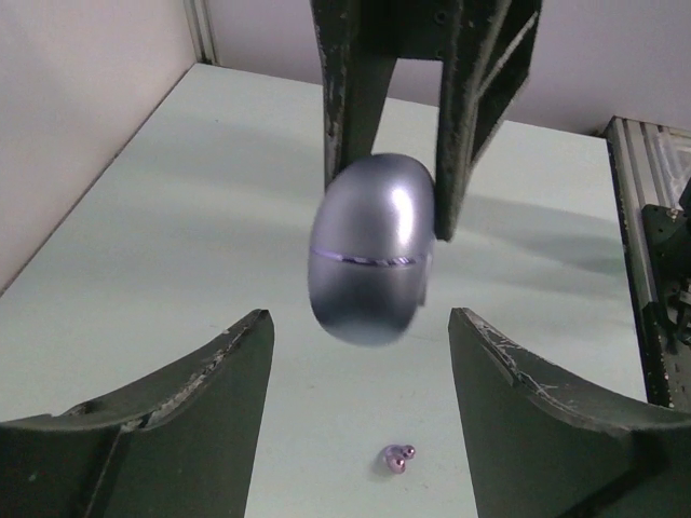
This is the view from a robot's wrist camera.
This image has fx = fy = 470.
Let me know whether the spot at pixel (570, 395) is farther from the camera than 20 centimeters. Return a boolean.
False
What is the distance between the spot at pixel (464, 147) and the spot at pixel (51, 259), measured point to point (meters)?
Roughly 0.572 meters.
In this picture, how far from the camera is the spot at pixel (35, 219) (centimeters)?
Roughly 55.8 centimeters.
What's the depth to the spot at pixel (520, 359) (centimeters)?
Roughly 9.8 centimeters.
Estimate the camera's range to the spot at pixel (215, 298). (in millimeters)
Roughly 531 millimeters.
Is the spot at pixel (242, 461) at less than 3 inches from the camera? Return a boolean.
False
